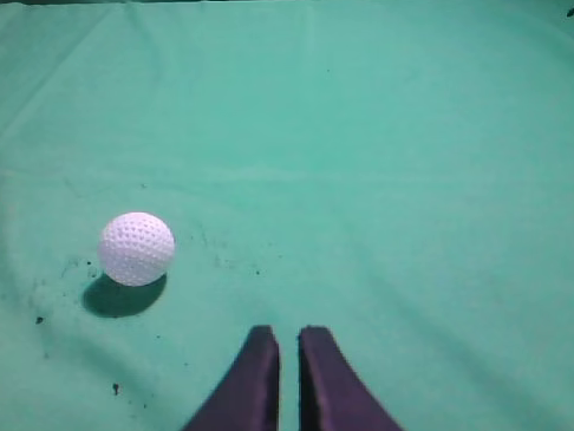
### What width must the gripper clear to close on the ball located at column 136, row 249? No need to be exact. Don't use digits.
four centimetres

